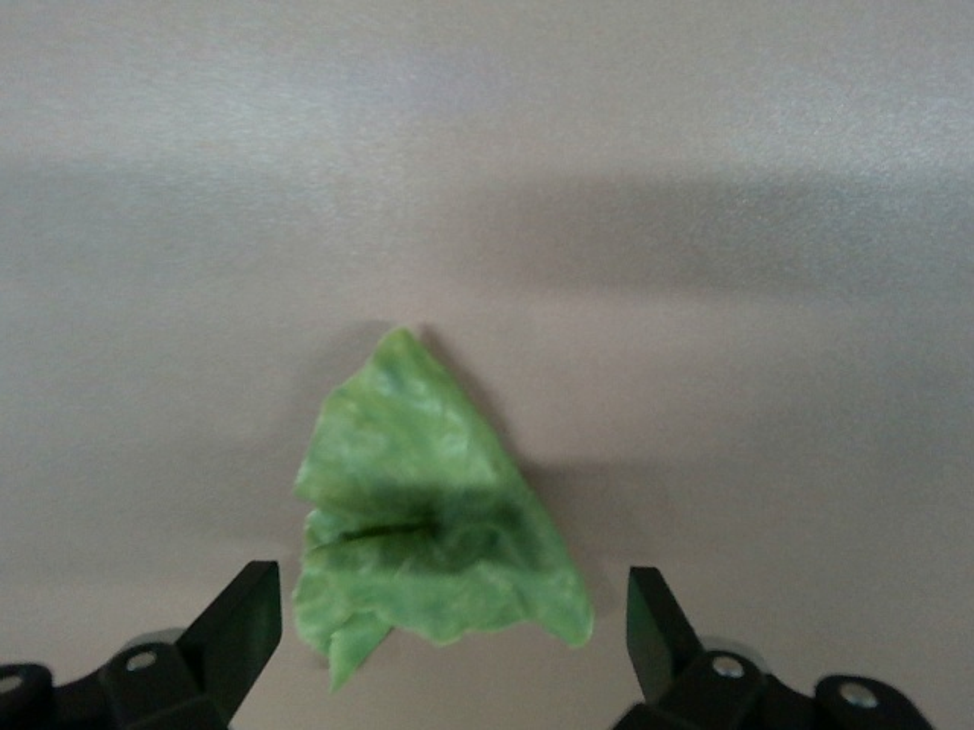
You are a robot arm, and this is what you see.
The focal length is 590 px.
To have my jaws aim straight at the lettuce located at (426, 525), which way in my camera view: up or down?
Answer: Up.
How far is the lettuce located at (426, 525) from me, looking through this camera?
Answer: 18.4 cm.
